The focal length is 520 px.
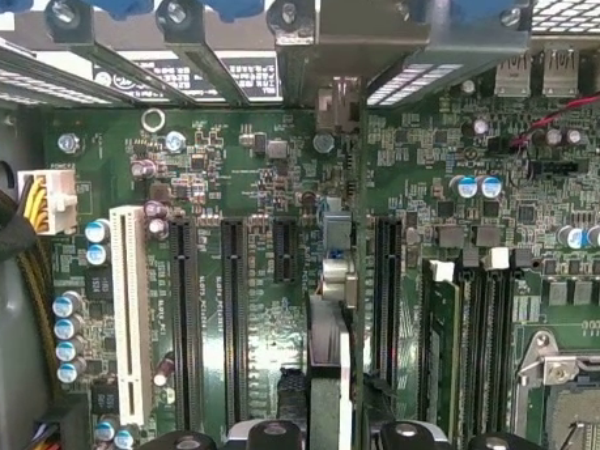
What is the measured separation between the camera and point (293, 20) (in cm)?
9.3

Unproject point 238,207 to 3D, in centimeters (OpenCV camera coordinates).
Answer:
(-2.5, -0.7, 20.7)

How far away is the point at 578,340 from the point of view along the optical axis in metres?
0.21

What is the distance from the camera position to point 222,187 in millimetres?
206

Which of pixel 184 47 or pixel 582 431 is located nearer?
pixel 184 47

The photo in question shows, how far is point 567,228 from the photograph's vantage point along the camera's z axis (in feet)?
0.68

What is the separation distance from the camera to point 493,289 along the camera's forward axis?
0.21 m

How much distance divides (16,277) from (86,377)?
0.05 m

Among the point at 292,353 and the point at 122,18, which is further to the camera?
the point at 292,353

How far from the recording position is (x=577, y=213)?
0.685 feet

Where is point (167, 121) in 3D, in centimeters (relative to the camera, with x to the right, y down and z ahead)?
(-5.2, -4.1, 20.2)

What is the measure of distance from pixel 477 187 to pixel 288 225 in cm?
7.7

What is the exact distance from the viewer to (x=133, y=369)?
20.2cm

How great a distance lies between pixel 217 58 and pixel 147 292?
122 mm

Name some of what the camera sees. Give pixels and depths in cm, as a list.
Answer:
- gpu [332,353]: 14.1 cm

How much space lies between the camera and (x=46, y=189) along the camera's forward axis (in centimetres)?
18.2

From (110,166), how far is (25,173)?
0.03 meters

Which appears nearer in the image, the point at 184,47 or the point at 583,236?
the point at 184,47
